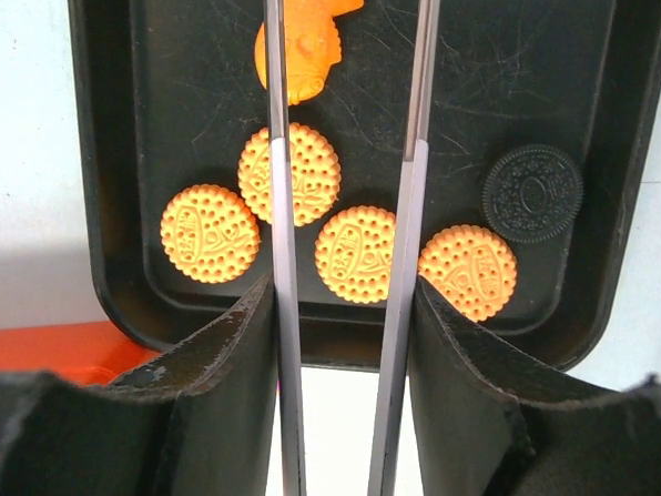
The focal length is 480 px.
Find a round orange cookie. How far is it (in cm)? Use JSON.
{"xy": [210, 235], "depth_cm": 22.9}
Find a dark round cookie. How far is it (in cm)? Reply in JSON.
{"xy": [534, 188], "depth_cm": 21.2}
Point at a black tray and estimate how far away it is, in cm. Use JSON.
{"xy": [556, 29], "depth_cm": 20.6}
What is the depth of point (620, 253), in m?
0.206
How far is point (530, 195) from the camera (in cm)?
21.3
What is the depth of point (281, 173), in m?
0.127
